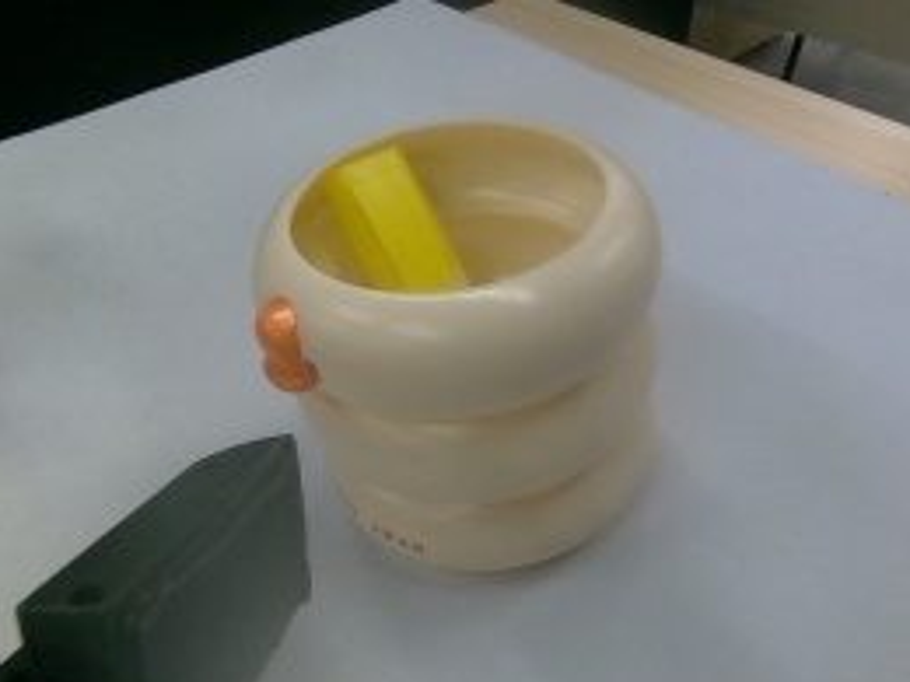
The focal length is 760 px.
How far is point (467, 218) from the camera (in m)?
0.230
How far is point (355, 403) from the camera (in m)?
0.173
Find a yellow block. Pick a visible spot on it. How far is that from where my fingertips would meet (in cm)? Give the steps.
Where the fingertips would meet: at (622, 463), depth ≈ 11.2 cm
Yellow block: at (376, 194), depth ≈ 20.2 cm
Forward = object depth - fingertip depth = 20.2 - 11.2 = 9.0 cm
Right of the fingertips ≈ -5.8 cm
Down from the fingertips ≈ -6.6 cm
Distance = √(forward² + right² + down²) = √(9.0² + (-5.8)² + (-6.6)²) = 12.6 cm
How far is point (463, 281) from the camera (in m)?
0.212
